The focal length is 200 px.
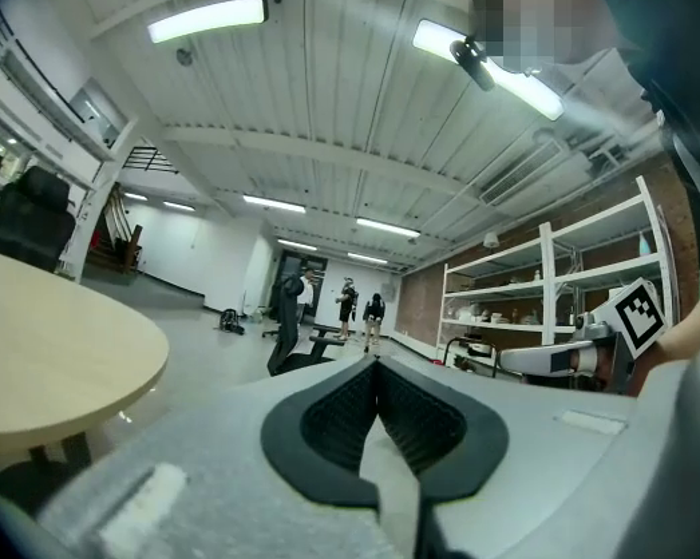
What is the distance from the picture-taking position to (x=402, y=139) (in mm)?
1974

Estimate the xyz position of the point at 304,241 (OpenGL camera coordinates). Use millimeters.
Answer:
(-1291, 1061, -5613)

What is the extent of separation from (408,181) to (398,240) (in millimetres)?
2675

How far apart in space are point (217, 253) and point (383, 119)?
4894mm

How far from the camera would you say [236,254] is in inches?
188.34

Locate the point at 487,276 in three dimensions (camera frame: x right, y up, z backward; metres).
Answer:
(2.340, 0.020, -3.005)

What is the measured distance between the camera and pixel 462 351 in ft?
8.820

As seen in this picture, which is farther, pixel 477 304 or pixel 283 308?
pixel 477 304

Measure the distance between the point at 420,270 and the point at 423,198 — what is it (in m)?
3.031

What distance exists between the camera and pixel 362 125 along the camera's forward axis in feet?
6.218

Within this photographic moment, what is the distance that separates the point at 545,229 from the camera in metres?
1.383

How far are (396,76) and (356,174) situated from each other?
1635 millimetres

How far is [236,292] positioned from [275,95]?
4351 mm

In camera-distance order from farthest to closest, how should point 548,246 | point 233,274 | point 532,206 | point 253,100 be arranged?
point 233,274
point 532,206
point 253,100
point 548,246

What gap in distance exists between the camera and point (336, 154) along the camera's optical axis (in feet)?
7.499

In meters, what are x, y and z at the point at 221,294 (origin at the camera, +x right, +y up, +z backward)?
(-3.244, -0.431, -4.769)

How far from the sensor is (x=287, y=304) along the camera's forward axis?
1.484 m

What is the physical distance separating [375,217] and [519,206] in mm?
2733

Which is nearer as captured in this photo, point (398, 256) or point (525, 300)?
point (525, 300)

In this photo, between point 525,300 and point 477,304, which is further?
point 477,304

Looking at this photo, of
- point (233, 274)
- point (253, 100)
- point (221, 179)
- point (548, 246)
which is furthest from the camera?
point (233, 274)

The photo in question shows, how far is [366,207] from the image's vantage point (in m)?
3.807

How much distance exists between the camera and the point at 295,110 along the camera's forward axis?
183.0cm
